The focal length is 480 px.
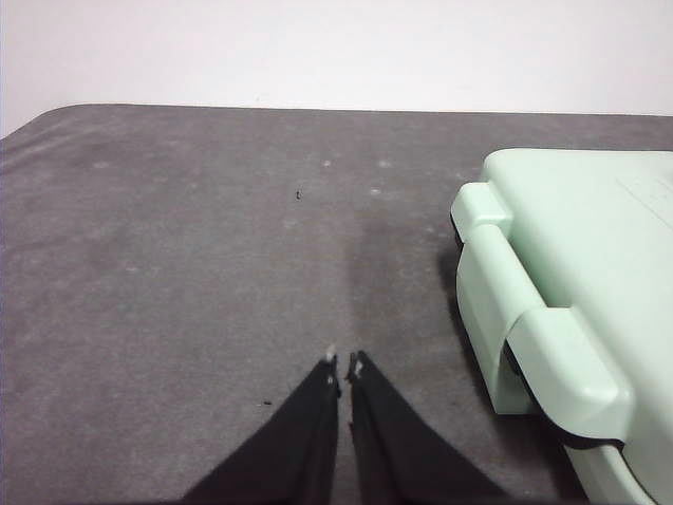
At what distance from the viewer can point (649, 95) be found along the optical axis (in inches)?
27.11

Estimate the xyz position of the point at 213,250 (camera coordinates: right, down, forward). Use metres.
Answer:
(-0.095, -0.001, 0.375)

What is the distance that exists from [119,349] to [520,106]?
0.625 meters

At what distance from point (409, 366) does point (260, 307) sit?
106 mm

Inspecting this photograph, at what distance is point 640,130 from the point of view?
0.642 meters

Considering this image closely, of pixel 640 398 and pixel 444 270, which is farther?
pixel 444 270

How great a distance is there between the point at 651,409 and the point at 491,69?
0.603 meters

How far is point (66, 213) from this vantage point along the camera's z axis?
1.369ft

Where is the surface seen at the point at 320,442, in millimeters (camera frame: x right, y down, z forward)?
(-3, 35, 88)

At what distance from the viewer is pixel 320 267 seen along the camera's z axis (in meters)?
0.360

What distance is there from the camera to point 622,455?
0.549ft

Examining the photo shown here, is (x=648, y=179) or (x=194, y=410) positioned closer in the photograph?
(x=194, y=410)

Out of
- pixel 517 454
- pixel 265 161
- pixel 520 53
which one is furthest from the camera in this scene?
pixel 520 53

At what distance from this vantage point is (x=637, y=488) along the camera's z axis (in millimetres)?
158

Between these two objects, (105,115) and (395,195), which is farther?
(105,115)

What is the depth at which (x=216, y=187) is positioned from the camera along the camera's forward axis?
1.535 ft

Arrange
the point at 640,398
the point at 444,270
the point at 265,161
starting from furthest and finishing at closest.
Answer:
1. the point at 265,161
2. the point at 444,270
3. the point at 640,398

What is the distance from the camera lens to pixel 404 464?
73 millimetres

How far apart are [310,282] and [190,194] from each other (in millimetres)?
177

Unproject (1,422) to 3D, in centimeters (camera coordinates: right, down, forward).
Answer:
(-16.8, 8.5, 24.3)

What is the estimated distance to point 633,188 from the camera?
10.98 inches

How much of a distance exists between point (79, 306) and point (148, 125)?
359 millimetres

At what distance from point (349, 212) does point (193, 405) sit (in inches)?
9.03
